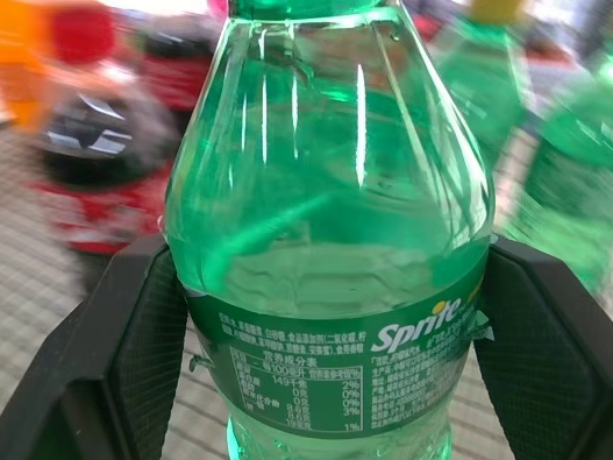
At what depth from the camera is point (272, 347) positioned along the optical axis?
0.071 m

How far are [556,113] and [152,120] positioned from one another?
0.597ft

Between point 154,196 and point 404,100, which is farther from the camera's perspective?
point 154,196

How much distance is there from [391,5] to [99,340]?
0.065 metres

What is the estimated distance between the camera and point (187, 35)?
0.809 ft

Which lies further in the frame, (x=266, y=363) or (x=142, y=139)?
(x=142, y=139)

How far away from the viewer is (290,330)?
68 mm

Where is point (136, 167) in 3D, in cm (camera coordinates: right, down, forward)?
(-7.0, -2.6, 18.5)

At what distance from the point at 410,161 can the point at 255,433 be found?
2.37 inches

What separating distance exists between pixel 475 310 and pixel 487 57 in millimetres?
179

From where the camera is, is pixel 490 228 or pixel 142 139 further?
pixel 142 139

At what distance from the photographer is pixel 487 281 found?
86 millimetres

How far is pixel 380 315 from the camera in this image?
0.068m

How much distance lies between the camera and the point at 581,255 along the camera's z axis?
0.777ft

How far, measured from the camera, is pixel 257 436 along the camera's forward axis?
0.091 m

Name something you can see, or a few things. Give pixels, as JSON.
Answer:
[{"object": "green bottle", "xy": [330, 227]}]

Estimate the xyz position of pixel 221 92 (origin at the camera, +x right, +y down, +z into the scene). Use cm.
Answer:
(-1.4, -2.2, 7.3)

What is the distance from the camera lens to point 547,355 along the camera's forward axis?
0.070 m
